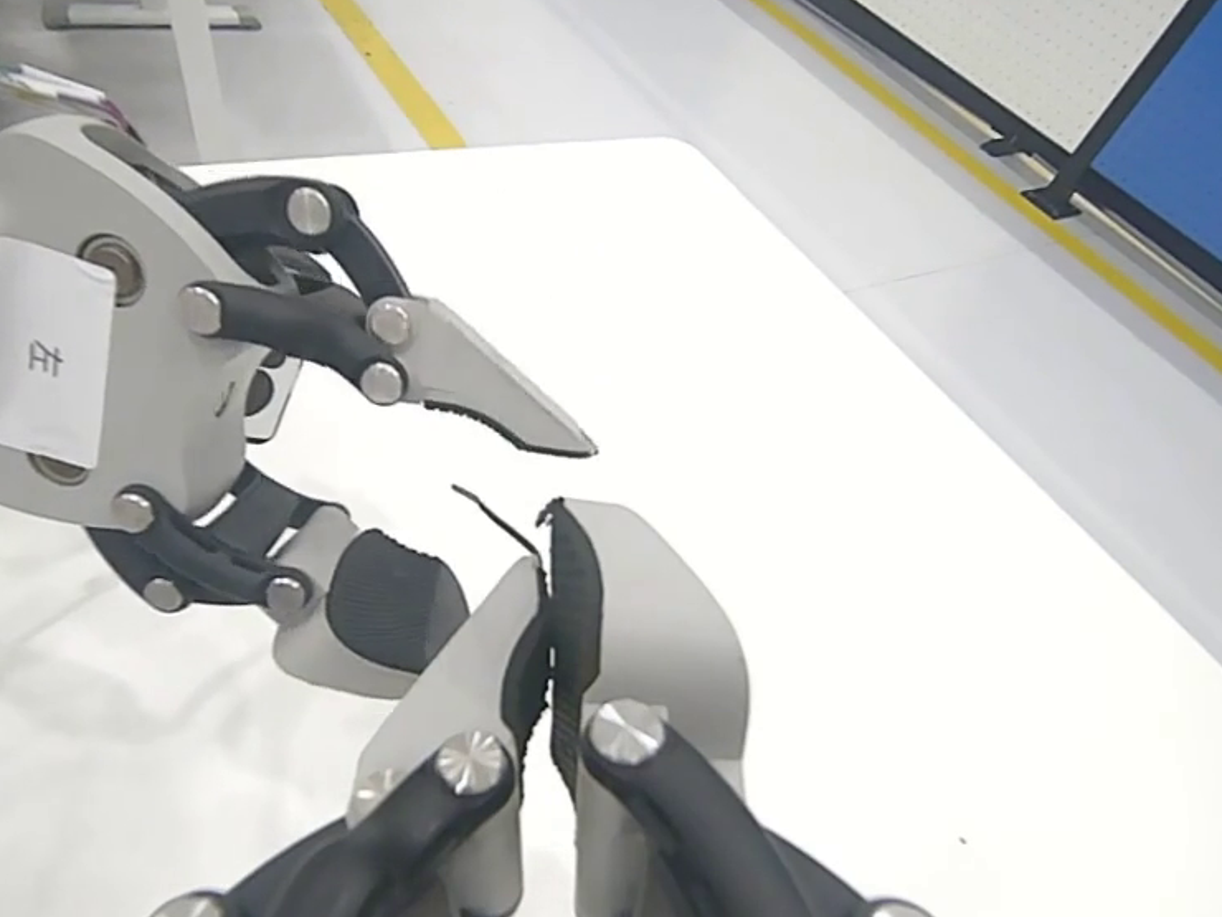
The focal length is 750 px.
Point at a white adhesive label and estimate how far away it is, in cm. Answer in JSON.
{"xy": [48, 336], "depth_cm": 13.3}
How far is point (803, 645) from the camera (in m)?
0.37
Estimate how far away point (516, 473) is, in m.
0.39
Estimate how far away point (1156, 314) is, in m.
1.77
